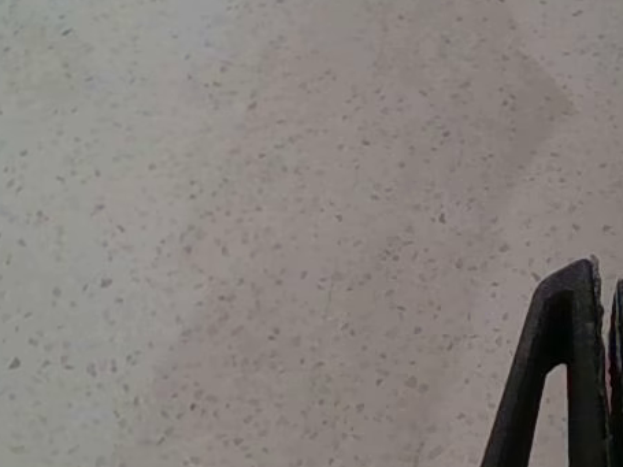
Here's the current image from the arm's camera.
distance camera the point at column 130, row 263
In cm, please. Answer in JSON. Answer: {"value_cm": 36.5}
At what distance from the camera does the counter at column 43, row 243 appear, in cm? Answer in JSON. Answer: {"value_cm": 37.8}
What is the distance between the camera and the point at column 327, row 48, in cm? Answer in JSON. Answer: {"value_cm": 42.7}
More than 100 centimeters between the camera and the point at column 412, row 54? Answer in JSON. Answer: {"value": false}
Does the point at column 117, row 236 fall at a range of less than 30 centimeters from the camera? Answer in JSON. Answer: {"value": false}
